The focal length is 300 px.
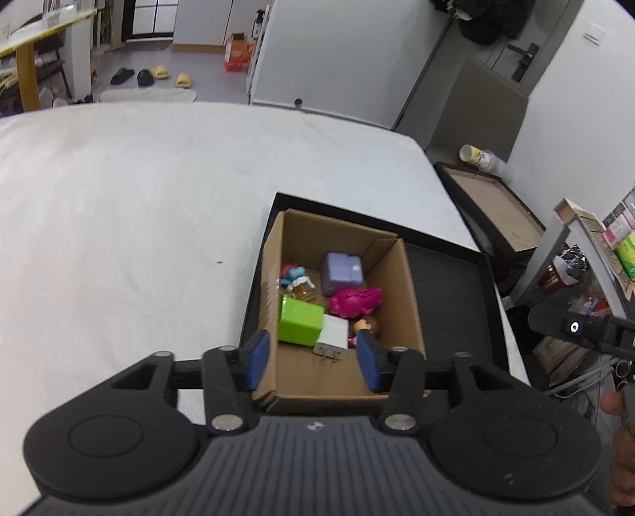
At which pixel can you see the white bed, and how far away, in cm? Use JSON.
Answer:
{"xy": [131, 222], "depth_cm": 38.3}

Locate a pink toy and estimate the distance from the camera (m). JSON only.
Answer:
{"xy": [355, 302], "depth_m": 0.359}

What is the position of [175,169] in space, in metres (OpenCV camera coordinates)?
(-0.251, -0.179, 0.476)

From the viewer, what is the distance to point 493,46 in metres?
0.913

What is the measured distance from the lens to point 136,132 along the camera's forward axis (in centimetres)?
51.1

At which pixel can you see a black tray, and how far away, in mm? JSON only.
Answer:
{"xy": [457, 302], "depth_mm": 477}

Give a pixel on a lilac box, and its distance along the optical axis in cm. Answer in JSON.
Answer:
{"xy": [341, 268], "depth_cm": 37.6}

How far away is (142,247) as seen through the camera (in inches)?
14.43

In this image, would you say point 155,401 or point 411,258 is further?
point 411,258

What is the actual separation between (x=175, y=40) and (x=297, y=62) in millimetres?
1563

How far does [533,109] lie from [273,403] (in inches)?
51.22

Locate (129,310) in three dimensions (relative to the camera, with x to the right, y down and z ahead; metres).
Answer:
(-0.226, 0.052, 0.312)

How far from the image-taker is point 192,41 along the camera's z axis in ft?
6.408

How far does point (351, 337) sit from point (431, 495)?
13.03 inches

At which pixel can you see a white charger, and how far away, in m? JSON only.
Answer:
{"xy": [333, 335], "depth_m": 0.339}

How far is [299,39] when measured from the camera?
1.286 metres

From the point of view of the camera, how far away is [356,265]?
38.6 centimetres

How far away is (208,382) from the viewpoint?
0.077 metres

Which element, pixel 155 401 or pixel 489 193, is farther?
pixel 489 193

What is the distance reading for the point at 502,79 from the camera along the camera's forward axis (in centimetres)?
73.6

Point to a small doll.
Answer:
[367, 326]

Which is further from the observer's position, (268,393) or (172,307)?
(172,307)

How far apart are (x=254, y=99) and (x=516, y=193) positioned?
1508 mm
